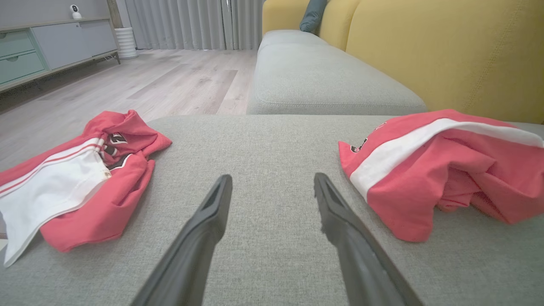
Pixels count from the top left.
which nearer point (118,155) or the red garment located at (446,170): The red garment located at (446,170).
camera-to-point (440,262) distance: 175 mm.
camera-to-point (310,175) distance: 260 mm.
point (266,177) z-depth: 258 mm.
nearer to lens (point (349,11) / point (211,45)): Point (349,11).
real distance the red garment located at (446,170) to point (144,229): 276 mm.
point (144,229) z distance from camera: 203 mm.
